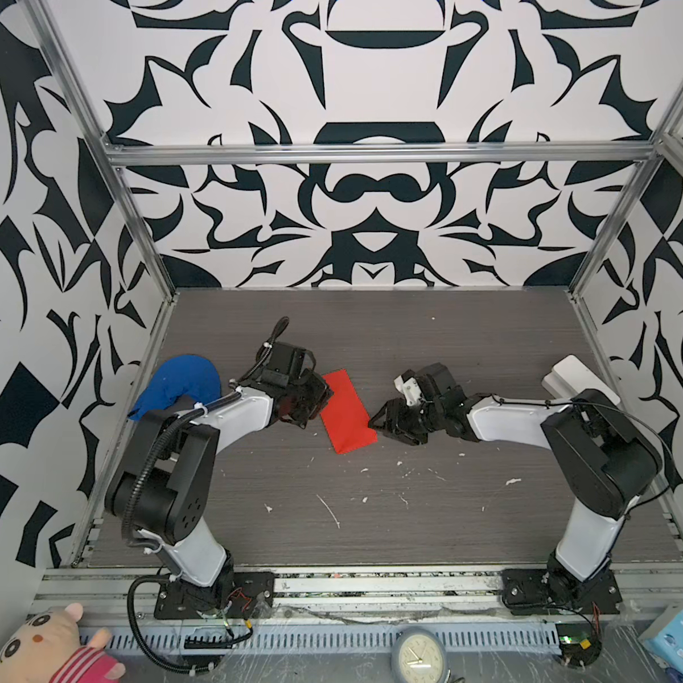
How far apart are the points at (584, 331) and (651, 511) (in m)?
0.49
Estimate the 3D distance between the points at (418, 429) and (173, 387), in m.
0.55
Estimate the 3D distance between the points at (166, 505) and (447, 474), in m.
0.60
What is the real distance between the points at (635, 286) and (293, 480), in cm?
92.4
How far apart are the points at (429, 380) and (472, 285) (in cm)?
59.7
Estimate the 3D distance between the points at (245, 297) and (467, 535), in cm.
85.2
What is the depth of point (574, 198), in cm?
107.2
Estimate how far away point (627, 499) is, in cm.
49.3
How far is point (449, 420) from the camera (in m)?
0.74
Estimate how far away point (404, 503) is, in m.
0.86
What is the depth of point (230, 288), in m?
1.29
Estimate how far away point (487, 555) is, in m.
0.80
